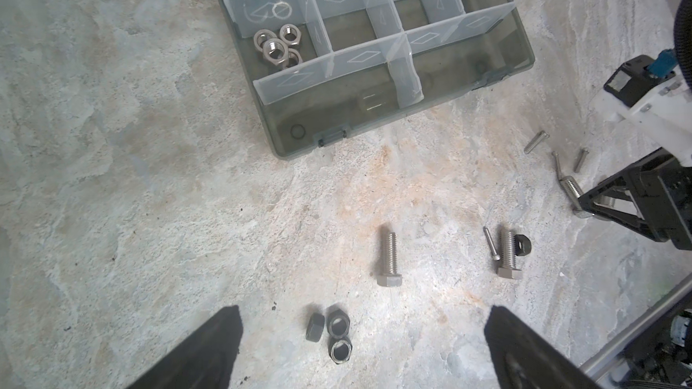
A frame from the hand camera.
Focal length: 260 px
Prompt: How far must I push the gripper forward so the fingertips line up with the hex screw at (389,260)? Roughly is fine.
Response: Looks like 143 mm.

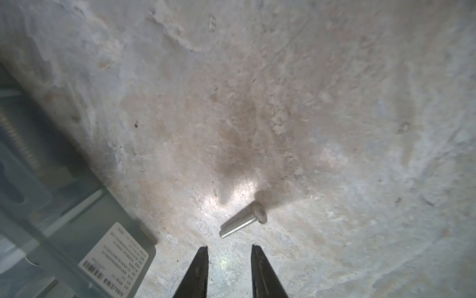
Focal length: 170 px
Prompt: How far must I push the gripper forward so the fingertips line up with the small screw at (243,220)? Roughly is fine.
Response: Looks like 18 mm.

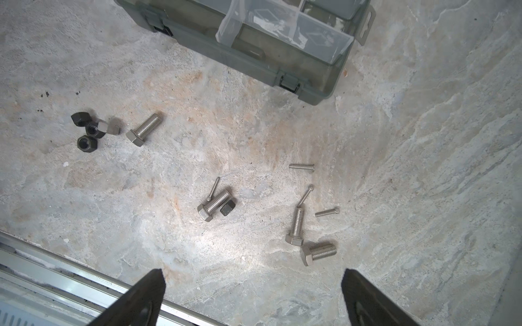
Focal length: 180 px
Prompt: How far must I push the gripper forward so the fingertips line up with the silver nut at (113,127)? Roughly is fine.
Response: Looks like 206 mm.

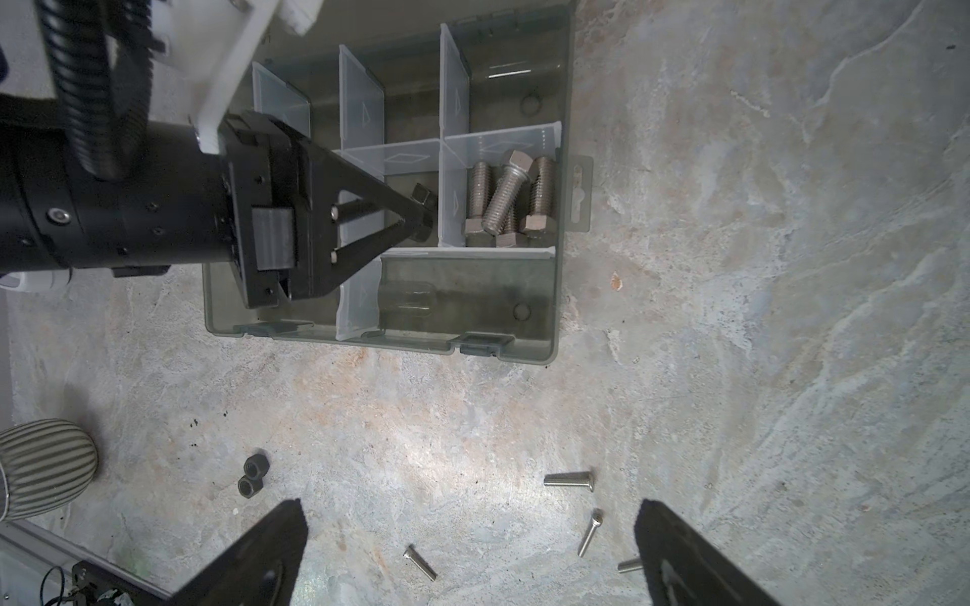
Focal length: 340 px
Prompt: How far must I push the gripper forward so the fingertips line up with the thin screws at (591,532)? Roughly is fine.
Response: Looks like 102 mm.

